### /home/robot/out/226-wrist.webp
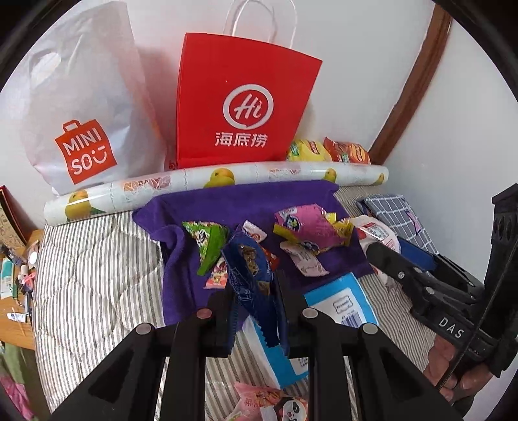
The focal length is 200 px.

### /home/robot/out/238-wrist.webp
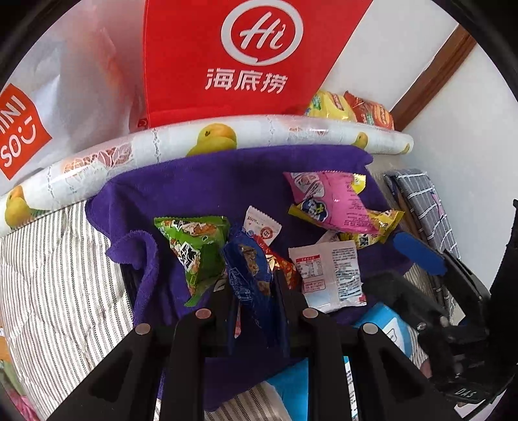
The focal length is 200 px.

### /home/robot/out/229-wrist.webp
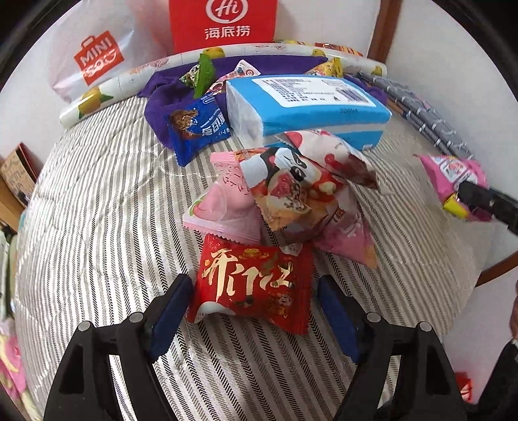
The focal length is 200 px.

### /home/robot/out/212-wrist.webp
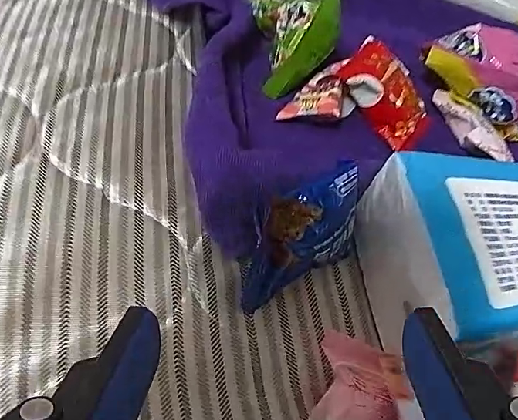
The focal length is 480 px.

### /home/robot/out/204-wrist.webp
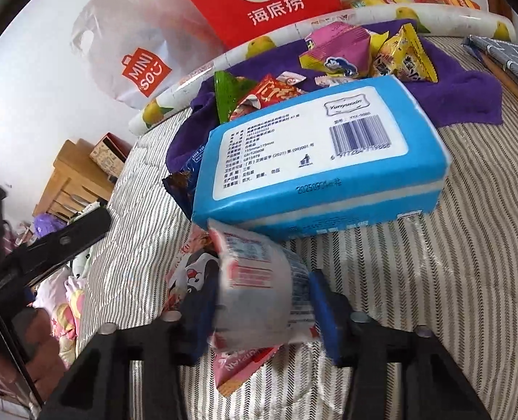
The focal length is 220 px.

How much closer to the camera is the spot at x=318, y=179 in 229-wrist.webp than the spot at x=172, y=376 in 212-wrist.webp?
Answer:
0.08m
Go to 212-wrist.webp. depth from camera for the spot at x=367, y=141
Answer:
about 0.28m
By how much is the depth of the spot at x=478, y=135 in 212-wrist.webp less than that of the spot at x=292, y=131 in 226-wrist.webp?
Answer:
0.06m
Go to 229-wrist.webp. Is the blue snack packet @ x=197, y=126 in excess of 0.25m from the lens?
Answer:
no
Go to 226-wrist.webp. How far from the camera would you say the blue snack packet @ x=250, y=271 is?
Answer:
about 0.10m
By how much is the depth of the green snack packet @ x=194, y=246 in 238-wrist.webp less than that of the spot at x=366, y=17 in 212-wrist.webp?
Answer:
0.23m
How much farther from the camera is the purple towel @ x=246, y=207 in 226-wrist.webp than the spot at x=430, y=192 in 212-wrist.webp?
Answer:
0.15m
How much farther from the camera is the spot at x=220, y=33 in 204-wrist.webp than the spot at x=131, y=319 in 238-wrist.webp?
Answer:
0.17m
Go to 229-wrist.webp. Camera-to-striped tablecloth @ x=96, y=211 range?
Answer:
about 0.14m
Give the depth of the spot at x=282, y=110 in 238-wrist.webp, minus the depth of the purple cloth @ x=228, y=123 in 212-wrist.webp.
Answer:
0.03m
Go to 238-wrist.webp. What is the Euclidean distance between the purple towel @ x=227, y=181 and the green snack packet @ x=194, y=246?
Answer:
about 0.10m
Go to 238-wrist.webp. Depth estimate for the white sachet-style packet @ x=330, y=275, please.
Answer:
about 0.17m
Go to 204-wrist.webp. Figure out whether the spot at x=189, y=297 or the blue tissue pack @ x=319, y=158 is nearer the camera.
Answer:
the spot at x=189, y=297
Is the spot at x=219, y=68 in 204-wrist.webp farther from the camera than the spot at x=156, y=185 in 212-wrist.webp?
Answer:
yes
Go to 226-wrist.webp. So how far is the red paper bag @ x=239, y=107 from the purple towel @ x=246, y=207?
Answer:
about 0.17m
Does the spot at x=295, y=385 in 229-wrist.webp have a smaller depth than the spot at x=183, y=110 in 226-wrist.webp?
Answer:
yes
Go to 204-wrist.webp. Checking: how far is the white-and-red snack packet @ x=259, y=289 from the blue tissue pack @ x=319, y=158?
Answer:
about 0.07m
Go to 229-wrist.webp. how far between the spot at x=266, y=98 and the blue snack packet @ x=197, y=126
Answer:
about 0.07m
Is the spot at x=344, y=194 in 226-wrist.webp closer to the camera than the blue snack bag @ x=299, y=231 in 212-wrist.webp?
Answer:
no
